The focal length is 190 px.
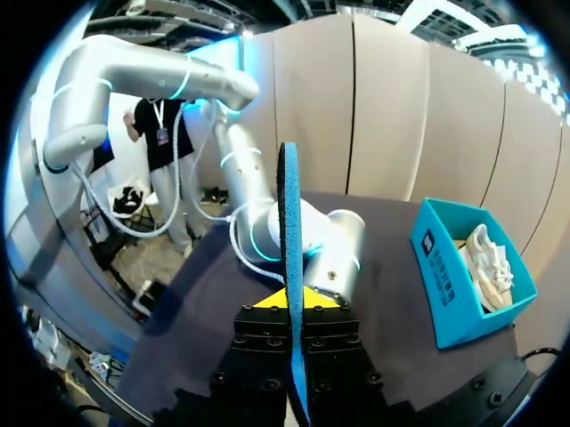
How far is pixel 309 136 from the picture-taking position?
1448 millimetres

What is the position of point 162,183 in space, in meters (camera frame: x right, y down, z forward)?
(-1.021, -0.267, 1.133)

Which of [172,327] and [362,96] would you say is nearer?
[172,327]

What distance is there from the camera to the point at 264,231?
1.053 ft

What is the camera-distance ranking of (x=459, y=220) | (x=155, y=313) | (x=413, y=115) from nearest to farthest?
(x=155, y=313) < (x=459, y=220) < (x=413, y=115)

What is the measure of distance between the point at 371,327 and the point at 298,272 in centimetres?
32.4

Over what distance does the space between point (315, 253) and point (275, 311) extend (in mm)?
256

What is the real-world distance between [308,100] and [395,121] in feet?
2.346

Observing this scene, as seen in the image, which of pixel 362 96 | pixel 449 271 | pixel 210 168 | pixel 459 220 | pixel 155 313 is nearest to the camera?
pixel 449 271

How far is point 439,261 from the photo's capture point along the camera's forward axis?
1.073 ft

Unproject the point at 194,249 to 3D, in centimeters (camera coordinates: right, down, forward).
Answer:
(-30.5, 9.1, 49.1)

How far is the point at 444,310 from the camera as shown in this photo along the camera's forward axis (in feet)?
0.852

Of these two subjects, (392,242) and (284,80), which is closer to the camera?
(392,242)

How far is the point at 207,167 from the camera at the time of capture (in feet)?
6.919

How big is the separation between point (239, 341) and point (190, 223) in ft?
5.899

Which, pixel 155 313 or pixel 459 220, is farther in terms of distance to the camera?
pixel 459 220

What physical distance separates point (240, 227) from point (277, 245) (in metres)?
0.116

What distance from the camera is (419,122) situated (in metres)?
1.203

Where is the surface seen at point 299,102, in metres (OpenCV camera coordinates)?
(0.017, -0.961, 1.337)

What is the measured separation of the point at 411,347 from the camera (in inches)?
10.03

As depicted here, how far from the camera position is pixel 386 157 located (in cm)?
137.6

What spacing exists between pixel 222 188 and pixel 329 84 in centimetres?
177.6

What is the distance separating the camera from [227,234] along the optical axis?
1.799 feet
